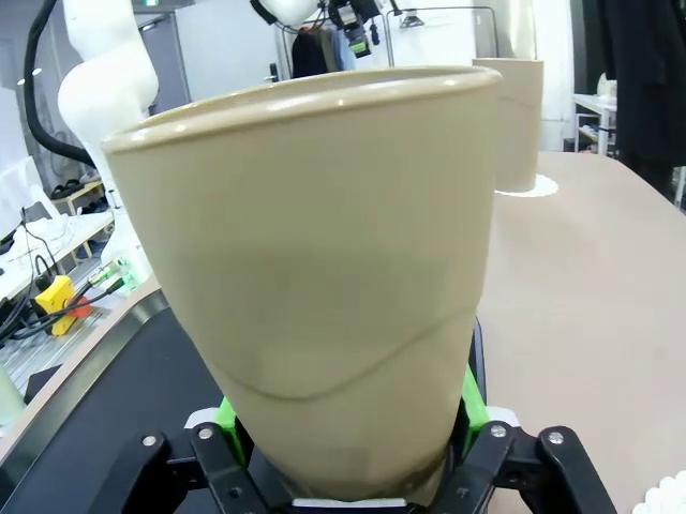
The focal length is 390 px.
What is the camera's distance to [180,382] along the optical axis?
0.719 feet

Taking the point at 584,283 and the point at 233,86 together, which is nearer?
the point at 584,283

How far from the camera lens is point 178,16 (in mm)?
3154

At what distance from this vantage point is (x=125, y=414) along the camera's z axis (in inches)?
7.79

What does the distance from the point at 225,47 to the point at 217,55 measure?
120mm

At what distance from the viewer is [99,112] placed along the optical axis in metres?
0.414

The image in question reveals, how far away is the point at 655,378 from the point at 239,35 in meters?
4.062

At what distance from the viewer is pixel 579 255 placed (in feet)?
0.955

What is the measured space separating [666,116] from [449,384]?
1.884 meters

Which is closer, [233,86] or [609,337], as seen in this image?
[609,337]

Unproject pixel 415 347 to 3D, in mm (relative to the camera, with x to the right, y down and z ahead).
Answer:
(13, 16, 75)

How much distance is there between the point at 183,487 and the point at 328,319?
0.076 meters

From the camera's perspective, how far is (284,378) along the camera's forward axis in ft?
0.252

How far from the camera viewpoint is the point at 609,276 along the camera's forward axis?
259 mm

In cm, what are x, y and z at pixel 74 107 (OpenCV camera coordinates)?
(-36.3, -21.1, 39.3)

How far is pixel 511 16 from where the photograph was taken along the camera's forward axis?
9.309 ft

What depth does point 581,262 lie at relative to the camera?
0.281 meters

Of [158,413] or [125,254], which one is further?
[125,254]

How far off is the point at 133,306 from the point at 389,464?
0.869 ft

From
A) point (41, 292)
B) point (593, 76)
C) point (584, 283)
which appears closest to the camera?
point (584, 283)

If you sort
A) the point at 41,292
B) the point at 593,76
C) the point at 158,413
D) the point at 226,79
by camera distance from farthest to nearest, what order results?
the point at 226,79, the point at 593,76, the point at 41,292, the point at 158,413

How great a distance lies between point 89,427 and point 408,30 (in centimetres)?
370.8

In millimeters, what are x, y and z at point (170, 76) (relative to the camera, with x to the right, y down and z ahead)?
(-2092, -2235, 3861)
